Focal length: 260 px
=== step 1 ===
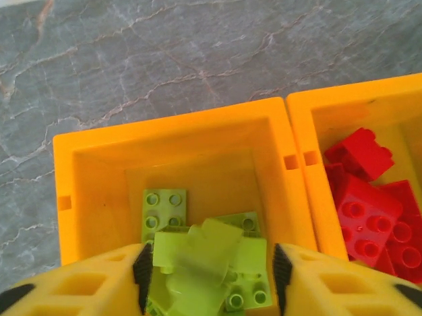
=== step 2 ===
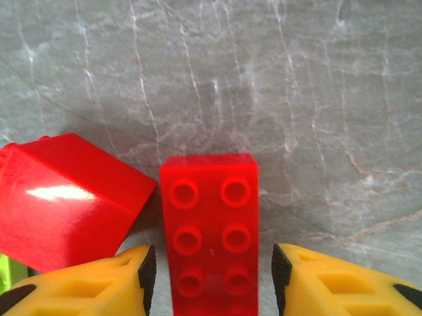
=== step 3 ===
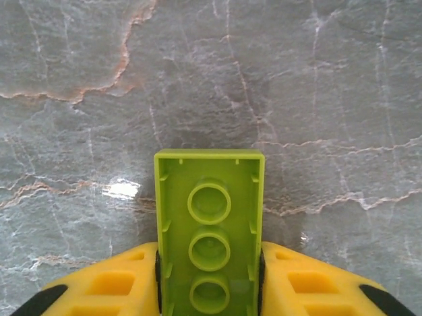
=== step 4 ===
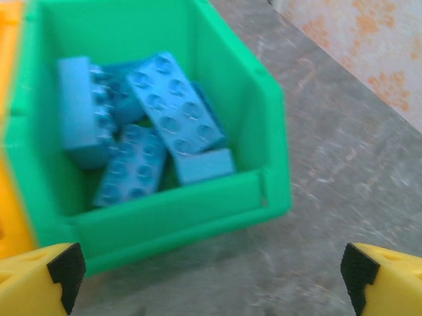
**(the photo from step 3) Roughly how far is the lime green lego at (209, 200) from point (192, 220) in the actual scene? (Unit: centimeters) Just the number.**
0.9

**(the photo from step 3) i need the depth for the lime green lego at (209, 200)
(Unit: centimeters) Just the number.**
8.2

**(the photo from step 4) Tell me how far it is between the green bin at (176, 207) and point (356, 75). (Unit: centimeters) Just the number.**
31.2

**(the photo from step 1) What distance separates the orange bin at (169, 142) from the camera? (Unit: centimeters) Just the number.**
14.3

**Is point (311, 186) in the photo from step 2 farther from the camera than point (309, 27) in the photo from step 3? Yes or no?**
Yes.

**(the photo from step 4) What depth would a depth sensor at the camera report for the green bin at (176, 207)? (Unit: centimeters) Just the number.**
12.5

